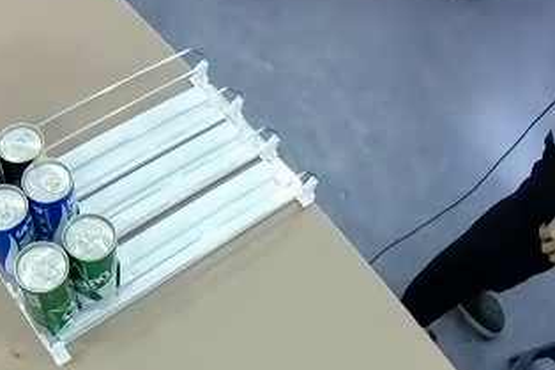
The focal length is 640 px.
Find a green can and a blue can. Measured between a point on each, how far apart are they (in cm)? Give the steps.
Green can: pixel (41, 264), depth ≈ 58.1 cm
Blue can: pixel (50, 186), depth ≈ 61.4 cm
Offset across the image ≈ 7.7 cm
Depth offset = 61.4 − 58.1 = 3.3 cm
Distance = √(offset across the image² + depth offset²) = √(7.7² + 3.3²) = 8.4 cm
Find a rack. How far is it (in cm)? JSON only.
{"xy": [182, 177], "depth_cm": 78.9}
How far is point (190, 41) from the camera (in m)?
2.047
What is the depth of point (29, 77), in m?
0.842
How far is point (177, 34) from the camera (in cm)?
205.4
